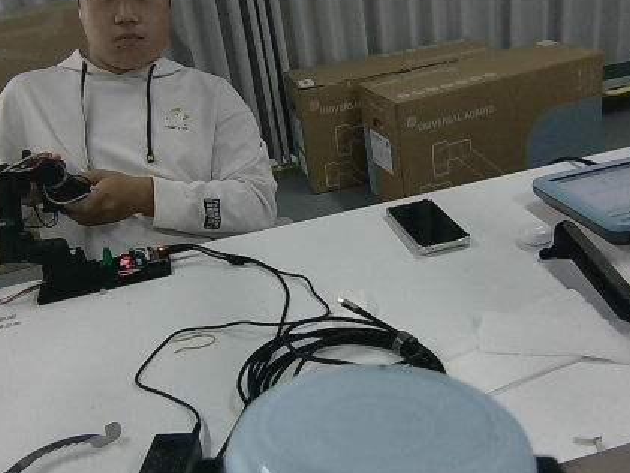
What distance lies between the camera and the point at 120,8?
126.4 centimetres

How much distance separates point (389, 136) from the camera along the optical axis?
2696 millimetres

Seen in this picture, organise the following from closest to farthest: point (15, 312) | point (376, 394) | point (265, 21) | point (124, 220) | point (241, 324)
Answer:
point (376, 394) → point (241, 324) → point (15, 312) → point (124, 220) → point (265, 21)

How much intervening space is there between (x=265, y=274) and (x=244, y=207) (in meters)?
0.366

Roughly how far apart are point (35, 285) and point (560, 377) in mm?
784

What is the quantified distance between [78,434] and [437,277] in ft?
1.596

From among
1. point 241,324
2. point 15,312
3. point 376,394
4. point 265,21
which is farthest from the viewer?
point 265,21

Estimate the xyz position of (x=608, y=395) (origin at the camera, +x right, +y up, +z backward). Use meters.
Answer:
(0.295, -0.160, -0.696)

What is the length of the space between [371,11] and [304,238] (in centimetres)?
245.7

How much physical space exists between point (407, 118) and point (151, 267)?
1.729 metres

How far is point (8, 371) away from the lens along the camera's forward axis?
886 millimetres

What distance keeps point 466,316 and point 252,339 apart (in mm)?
267

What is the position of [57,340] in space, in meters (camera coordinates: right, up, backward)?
(-0.345, -0.140, -0.936)

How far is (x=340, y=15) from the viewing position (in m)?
3.271

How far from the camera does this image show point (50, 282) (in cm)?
104.4

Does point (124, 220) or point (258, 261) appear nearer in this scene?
point (258, 261)

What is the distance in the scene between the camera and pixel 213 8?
10.191ft

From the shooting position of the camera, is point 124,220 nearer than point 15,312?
No

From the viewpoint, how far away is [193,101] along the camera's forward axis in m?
1.397

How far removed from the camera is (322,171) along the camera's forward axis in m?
3.105

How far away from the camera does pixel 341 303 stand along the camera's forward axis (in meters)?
0.902

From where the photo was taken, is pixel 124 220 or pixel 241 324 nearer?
pixel 241 324

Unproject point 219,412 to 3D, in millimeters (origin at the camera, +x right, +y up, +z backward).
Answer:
(-104, -191, -757)
